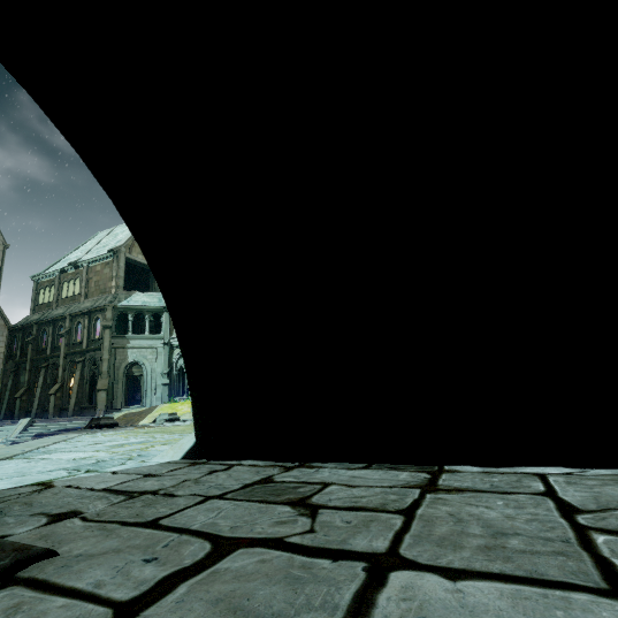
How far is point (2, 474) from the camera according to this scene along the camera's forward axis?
10.9 feet

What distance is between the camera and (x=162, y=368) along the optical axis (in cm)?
3019

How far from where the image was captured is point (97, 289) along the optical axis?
33.2m

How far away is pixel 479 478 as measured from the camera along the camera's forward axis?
2.42 metres

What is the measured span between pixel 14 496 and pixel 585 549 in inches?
125

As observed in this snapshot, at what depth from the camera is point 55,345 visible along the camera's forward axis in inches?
1264

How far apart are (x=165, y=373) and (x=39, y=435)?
11284 mm

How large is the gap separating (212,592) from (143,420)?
2151 cm

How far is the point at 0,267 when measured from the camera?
27.7 m

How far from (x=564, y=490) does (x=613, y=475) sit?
0.51 metres

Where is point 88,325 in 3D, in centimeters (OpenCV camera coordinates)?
(-1924, 146, 3076)

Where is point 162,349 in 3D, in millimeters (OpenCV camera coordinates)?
(-12673, 3535, 30923)

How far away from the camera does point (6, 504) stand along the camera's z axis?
2.15 m

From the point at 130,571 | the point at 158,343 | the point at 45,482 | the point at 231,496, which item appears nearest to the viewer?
the point at 130,571

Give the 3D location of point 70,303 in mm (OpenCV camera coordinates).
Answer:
(-23286, -489, 34457)

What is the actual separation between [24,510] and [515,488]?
277 cm

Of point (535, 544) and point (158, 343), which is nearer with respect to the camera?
point (535, 544)

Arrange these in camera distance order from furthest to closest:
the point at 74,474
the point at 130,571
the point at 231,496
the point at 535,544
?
the point at 74,474, the point at 231,496, the point at 535,544, the point at 130,571

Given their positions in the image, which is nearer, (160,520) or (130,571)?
(130,571)

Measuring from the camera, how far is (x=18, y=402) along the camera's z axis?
31.5 metres

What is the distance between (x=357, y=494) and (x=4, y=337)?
34731mm

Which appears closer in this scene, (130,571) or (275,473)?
(130,571)

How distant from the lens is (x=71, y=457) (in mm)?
4425
